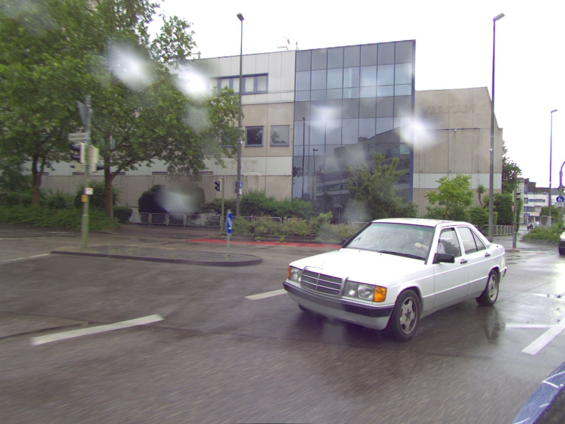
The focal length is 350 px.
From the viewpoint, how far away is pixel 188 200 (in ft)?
87.7

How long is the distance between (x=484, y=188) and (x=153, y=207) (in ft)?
97.4

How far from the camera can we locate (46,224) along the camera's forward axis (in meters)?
21.2

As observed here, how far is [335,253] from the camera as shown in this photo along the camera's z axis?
5.29m

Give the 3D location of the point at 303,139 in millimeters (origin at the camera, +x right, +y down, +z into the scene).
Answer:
(1804, -6076, 30398)

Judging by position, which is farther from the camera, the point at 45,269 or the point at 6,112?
the point at 6,112

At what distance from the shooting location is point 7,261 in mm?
8442

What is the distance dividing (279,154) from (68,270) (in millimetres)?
24582

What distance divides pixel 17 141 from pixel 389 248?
2409 centimetres

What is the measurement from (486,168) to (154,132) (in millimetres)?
35057

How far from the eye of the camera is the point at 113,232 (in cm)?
1975

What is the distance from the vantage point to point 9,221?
873 inches

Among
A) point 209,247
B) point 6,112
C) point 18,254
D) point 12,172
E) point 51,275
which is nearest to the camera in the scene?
point 51,275

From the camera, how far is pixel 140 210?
90.0 ft

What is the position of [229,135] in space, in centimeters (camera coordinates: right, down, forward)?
(-401, -552, 2602)

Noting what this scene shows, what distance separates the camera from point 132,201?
34.4 metres

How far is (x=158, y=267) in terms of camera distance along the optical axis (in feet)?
26.9

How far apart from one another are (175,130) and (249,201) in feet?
28.5

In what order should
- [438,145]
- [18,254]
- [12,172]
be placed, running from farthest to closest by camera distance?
[438,145], [12,172], [18,254]

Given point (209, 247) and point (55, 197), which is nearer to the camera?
point (209, 247)

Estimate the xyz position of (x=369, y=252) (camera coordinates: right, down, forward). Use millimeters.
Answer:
(1217, 543, 4952)

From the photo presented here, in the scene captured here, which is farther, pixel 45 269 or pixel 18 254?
pixel 18 254

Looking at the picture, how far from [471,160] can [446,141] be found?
328cm
